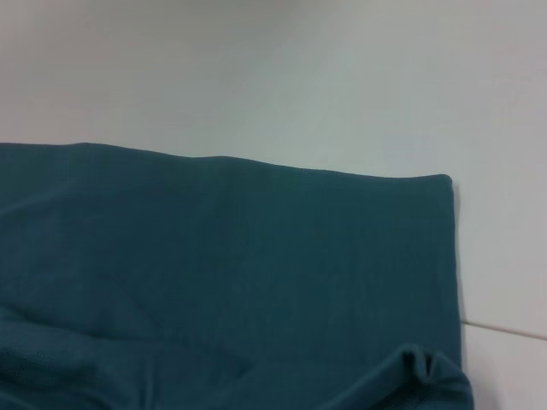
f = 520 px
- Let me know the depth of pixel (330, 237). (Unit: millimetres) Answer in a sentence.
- From the viewpoint of this photo, pixel (330, 237) is 400 mm away.
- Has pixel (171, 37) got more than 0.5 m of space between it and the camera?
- yep
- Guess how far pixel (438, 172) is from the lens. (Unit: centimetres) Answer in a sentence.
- The range from the camera to pixel (438, 172) is 44.8 cm.
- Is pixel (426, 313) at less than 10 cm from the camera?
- nope
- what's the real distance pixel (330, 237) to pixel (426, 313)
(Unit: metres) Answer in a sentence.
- The direct distance between pixel (330, 237) and pixel (426, 313) works out to 0.093 m.
